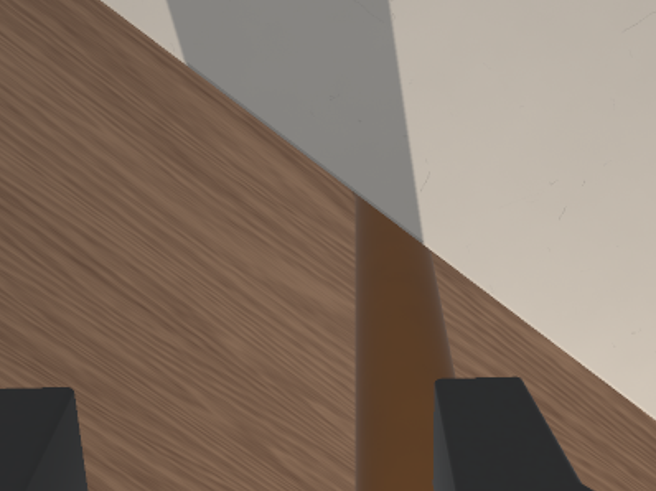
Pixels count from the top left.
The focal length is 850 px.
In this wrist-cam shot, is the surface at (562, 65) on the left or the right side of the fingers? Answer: right
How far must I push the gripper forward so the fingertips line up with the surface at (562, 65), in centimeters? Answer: approximately 28.1 centimetres
